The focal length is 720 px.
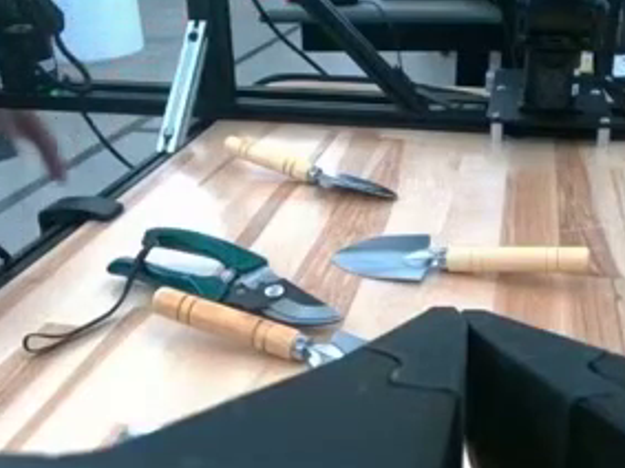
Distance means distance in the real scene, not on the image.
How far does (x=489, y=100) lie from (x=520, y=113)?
46mm

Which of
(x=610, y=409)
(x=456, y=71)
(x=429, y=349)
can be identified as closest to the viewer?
(x=610, y=409)

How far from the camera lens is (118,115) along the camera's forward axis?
0.846 metres

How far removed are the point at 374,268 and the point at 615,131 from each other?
0.358 m

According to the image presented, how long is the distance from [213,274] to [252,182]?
0.181m

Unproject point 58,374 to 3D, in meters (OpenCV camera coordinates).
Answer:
(-0.135, 0.075, 0.406)

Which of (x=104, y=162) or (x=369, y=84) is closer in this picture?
(x=104, y=162)

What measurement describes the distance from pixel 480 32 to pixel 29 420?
0.861m

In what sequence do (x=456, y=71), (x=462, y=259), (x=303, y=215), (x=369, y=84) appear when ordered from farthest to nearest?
(x=456, y=71)
(x=369, y=84)
(x=303, y=215)
(x=462, y=259)

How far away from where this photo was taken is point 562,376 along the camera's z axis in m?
0.066

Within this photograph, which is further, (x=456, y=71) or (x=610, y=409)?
(x=456, y=71)

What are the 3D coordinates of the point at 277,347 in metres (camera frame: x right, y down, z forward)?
(-0.018, 0.062, 0.402)

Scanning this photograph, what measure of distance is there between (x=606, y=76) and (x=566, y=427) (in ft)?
2.476

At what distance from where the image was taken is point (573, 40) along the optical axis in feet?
2.220

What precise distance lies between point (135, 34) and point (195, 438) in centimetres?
424.9

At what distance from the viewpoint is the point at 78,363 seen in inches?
16.27

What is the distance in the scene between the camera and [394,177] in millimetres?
636

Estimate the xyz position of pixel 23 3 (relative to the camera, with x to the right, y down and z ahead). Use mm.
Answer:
(-300, -243, 785)

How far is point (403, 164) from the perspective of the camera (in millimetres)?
663

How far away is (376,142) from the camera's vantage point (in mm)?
723

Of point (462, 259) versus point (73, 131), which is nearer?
point (462, 259)

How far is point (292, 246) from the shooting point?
0.526 m

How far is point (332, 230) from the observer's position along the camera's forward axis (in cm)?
54.5
